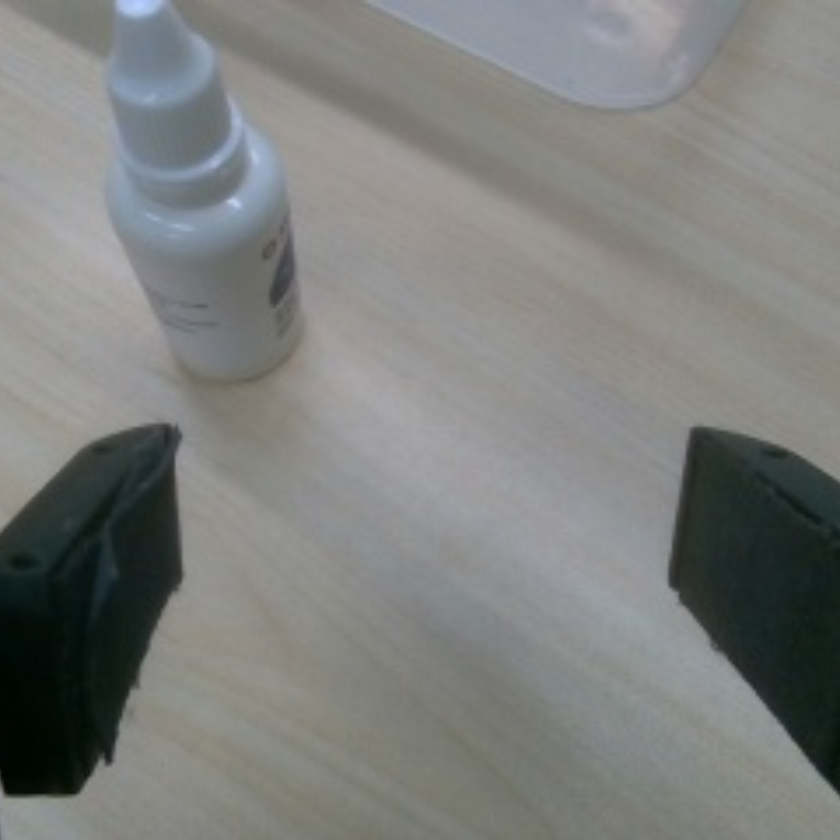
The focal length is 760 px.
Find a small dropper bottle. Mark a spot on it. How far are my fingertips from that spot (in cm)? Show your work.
Where the fingertips would meet: pixel (415, 464), depth ≈ 11.2 cm
Small dropper bottle: pixel (204, 218), depth ≈ 12.2 cm
Forward = object depth − fingertip depth = 12.2 − 11.2 = 1.0 cm
Right of the fingertips ≈ -3.3 cm
Down from the fingertips ≈ -3.9 cm
Distance = √(forward² + right² + down²) = √(1.0² + (-3.3)² + (-3.9)²) = 5.2 cm
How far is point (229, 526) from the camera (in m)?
0.159
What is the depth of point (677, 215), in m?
0.187
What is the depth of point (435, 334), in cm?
17.5
